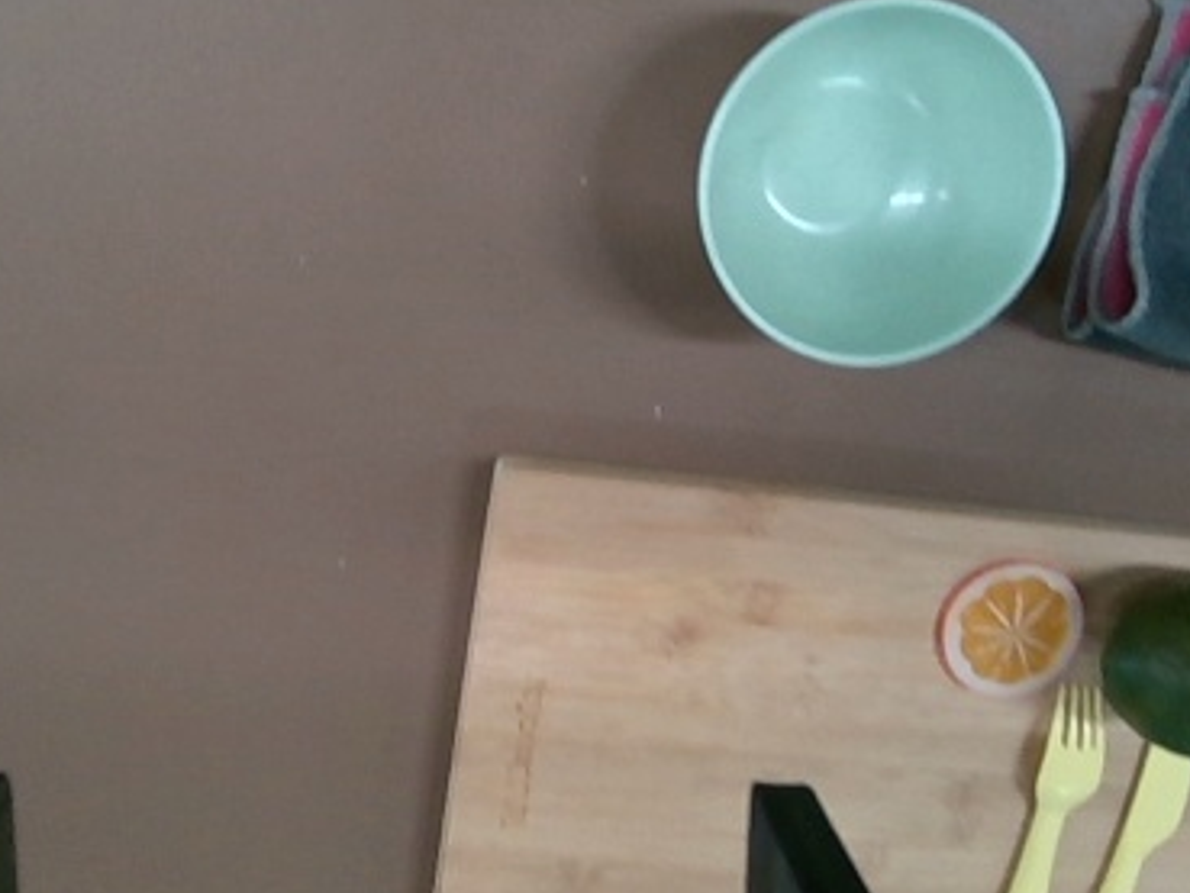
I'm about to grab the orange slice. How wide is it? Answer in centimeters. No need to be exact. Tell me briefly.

Maybe 6 cm.

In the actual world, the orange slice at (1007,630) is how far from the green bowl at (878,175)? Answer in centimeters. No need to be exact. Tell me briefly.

About 19 cm, straight-line.

